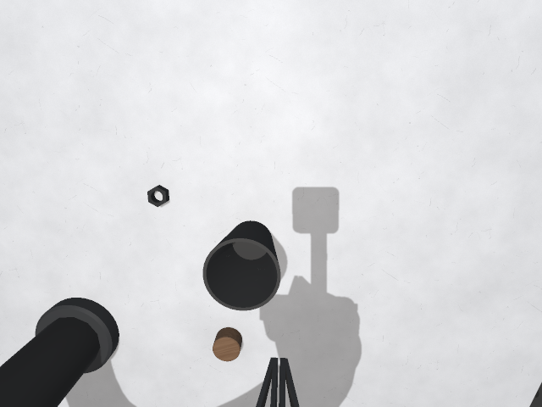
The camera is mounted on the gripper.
<question>What vertical offset, in the gripper frame, lies between the nut and the gripper's approach axis?
Options: 1.2 inches down | 1.2 inches up</question>
<answer>1.2 inches up</answer>
<question>How far to the left or right of where the gripper is pointing is the cylinder?
Options: 2.4 inches to the left | 2.4 inches to the right</question>
<answer>2.4 inches to the left</answer>
<question>From the TCP, which is closer: the cup or the spot at (126, 200)?
Options: the cup | the spot at (126, 200)</question>
<answer>the cup</answer>
<question>Relative to my fingertips, how far to the side is the nut?
Options: 5.4 inches to the right | 5.4 inches to the left</question>
<answer>5.4 inches to the left</answer>
<question>Figure out the distance from the fingertips to the spot at (214, 287).
Options: 6.2 inches | 20.2 inches | 11.2 inches | 36.5 inches</question>
<answer>6.2 inches</answer>
<question>Give the two-axis move, ignoring depth, that centers the gripper on the spot at (174, 48).
Options: 4.2 inches to the left, 7.0 inches down | 4.2 inches to the left, 7.0 inches up | 4.2 inches to the right, 7.0 inches up | 4.2 inches to the right, 7.0 inches down</question>
<answer>4.2 inches to the left, 7.0 inches up</answer>
